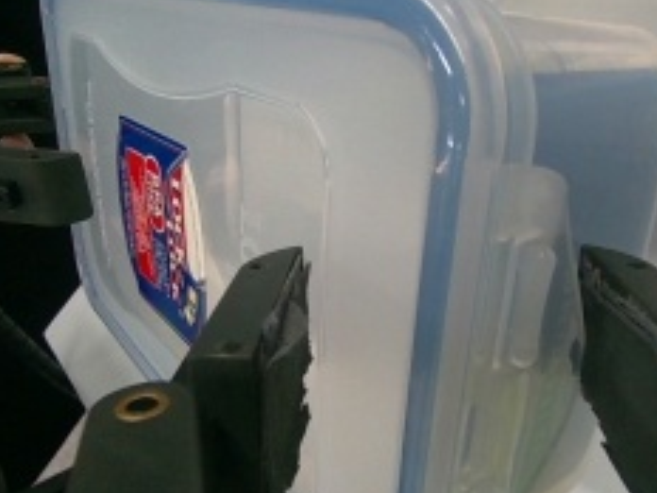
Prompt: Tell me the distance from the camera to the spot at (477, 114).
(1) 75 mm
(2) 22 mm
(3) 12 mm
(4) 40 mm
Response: 1

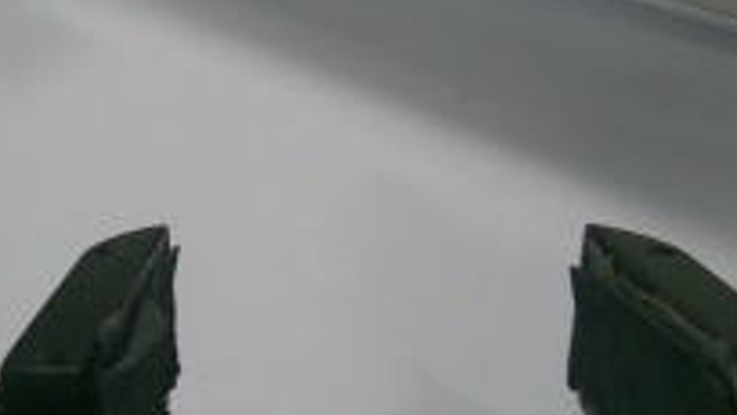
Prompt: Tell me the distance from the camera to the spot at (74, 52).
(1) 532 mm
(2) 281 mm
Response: 2

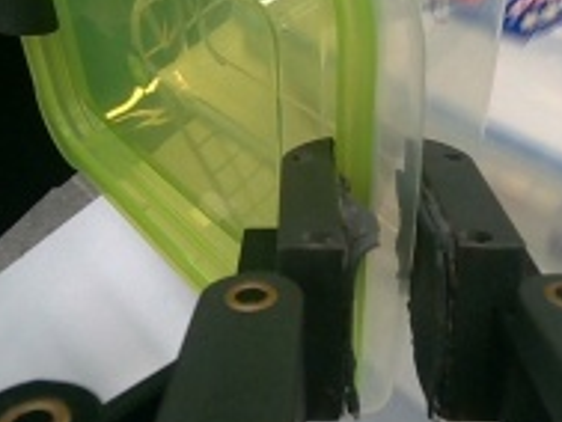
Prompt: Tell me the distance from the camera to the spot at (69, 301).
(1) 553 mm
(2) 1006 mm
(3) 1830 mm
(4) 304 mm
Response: 1

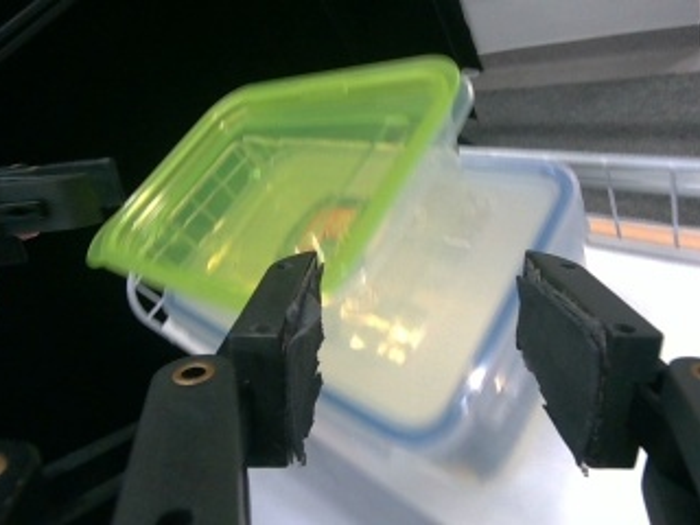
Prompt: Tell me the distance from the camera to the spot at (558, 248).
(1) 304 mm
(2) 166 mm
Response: 2

